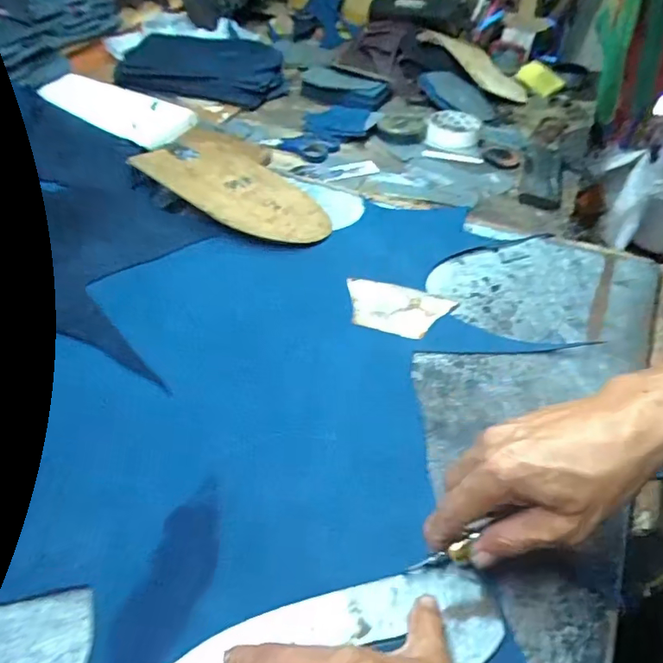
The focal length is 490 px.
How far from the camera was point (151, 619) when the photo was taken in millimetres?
308

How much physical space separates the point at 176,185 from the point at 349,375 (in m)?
0.324

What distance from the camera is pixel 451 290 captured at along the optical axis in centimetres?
51.6

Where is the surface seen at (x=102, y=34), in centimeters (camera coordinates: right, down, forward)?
(-42.9, -55.6, 92.2)

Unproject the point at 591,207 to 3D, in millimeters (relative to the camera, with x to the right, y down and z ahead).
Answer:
(607, -289, 1149)

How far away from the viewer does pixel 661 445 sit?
0.841 ft

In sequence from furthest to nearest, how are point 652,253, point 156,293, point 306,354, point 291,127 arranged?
point 652,253
point 291,127
point 156,293
point 306,354

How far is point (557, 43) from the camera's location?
109.1cm

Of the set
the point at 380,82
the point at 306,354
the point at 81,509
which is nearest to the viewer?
the point at 81,509

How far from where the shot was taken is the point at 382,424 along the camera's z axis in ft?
1.340

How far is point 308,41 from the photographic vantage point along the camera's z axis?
3.586ft

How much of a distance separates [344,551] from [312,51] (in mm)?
1048

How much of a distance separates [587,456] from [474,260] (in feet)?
1.049

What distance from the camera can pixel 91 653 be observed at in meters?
0.301

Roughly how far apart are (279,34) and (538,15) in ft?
1.834

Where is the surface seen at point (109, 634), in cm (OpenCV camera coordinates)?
(-13.8, 18.8, 30.6)

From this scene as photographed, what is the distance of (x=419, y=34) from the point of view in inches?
38.78

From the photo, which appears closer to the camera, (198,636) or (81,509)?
(198,636)

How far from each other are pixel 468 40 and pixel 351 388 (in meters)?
0.927

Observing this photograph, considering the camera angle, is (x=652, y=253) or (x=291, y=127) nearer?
(x=291, y=127)

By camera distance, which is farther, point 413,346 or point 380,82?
point 380,82

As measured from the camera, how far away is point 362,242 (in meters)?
0.569

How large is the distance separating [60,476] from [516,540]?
315 millimetres
